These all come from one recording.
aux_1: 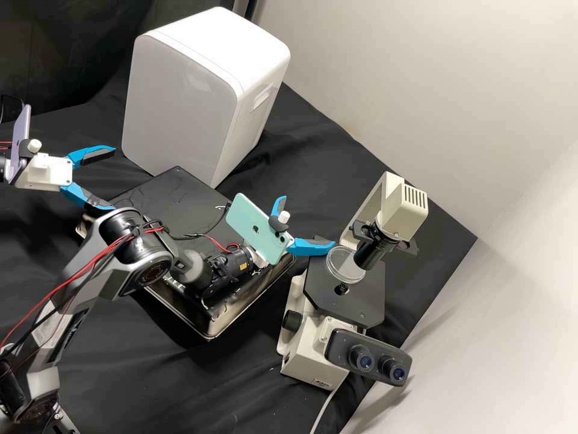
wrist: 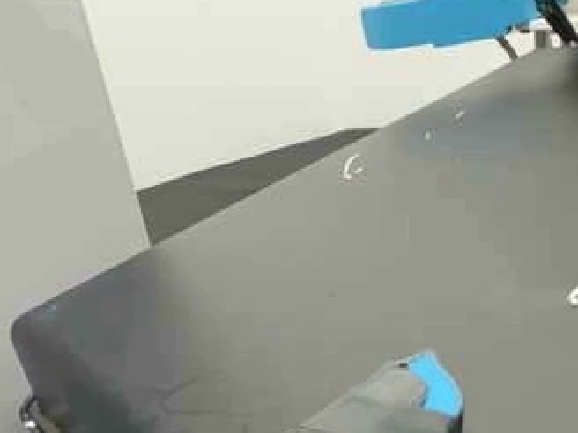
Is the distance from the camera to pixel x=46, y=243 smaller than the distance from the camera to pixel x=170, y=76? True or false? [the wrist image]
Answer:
true
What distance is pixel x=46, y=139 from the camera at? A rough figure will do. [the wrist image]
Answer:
That's 15 inches.
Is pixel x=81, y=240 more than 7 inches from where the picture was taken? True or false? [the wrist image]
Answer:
true
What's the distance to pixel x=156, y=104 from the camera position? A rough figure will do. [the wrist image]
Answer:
Around 45 inches.
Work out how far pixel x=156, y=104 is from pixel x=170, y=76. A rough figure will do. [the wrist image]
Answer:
Straight line: 2 inches.
